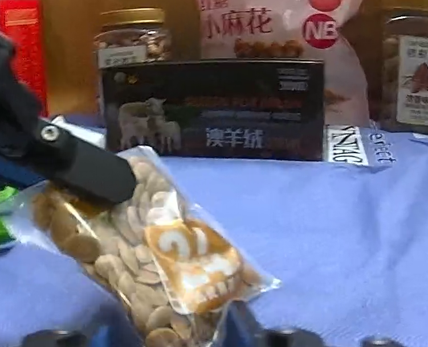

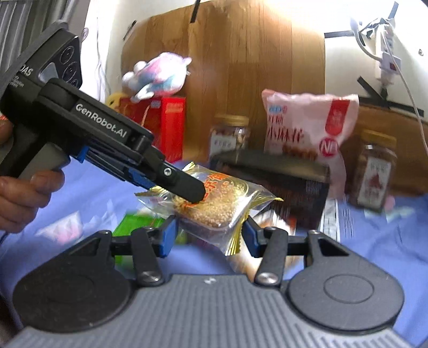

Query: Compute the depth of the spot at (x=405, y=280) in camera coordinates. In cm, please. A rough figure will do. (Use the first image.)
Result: 18
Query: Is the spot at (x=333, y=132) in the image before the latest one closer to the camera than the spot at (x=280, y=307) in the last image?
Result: no
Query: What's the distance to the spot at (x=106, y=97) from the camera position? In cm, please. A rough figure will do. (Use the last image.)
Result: 79
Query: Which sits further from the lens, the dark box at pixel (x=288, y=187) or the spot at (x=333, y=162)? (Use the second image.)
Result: spot at (x=333, y=162)
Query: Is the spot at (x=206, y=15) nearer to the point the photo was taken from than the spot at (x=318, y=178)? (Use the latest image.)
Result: no
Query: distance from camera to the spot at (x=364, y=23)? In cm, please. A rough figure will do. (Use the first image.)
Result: 48
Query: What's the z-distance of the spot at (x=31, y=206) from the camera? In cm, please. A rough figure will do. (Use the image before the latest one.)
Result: 14
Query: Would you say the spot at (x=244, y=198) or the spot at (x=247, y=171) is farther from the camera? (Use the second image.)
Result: spot at (x=247, y=171)
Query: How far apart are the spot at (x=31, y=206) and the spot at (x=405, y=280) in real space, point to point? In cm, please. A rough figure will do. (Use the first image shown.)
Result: 17
